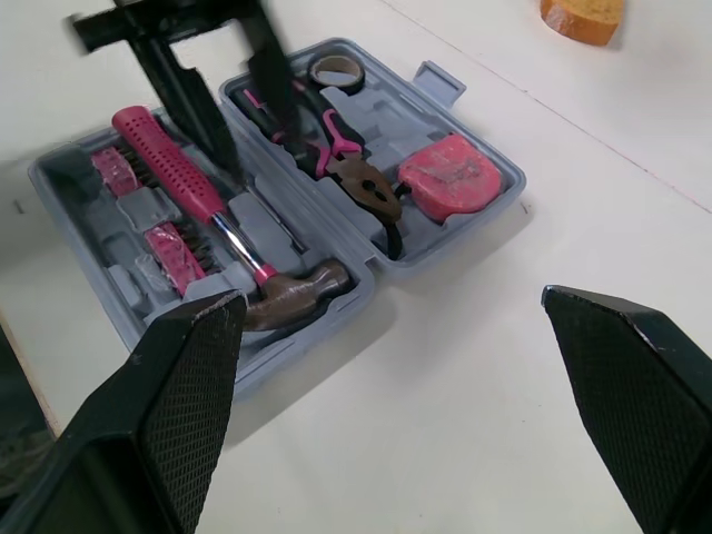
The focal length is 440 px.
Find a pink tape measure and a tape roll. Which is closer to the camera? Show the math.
Pink tape measure: at (451, 178), depth ≈ 26.9 cm
Tape roll: at (339, 71), depth ≈ 34.0 cm
Comparison: 26.9 < 34.0
Answer: pink tape measure
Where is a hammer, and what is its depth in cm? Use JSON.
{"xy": [290, 299], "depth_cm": 22.1}
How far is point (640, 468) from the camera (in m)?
0.070
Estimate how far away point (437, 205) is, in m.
0.260
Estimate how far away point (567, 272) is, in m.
0.257
